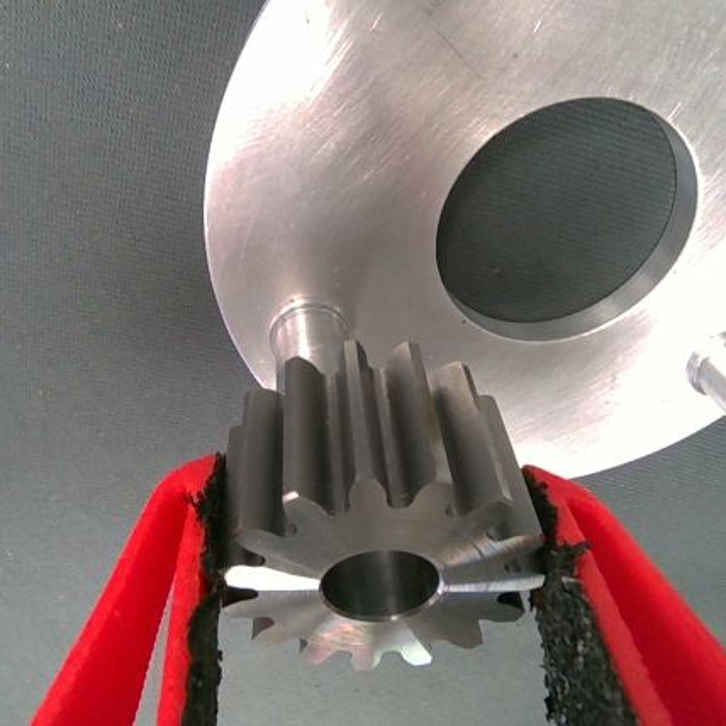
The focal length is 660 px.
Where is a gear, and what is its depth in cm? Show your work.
Position in the image: (384, 521)
Edges: (229, 505), (531, 505)
Size in the image = 531 - 229 = 302 px
Real size ≈ 3.6 cm
Distance from the camera = focal length · real size / size in the image = 660 · 3.6 / 302 = 7.9 cm
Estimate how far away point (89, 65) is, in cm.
10.8
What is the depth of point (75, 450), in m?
0.153
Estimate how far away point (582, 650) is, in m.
0.071
